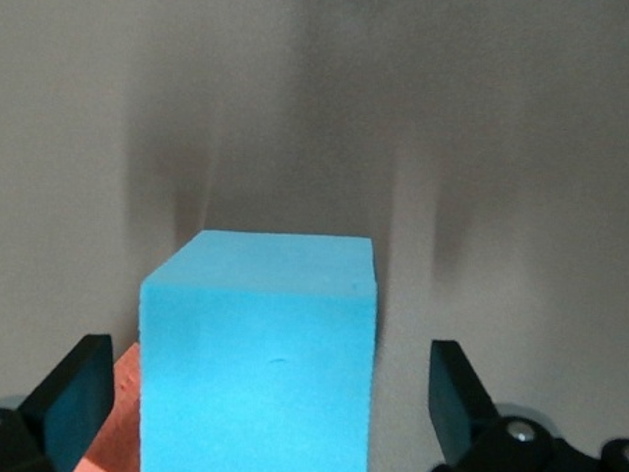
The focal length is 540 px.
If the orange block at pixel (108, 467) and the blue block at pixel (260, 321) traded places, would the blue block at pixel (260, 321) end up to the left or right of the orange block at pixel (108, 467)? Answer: Left
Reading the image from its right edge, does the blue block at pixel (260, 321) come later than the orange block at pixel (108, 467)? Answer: No
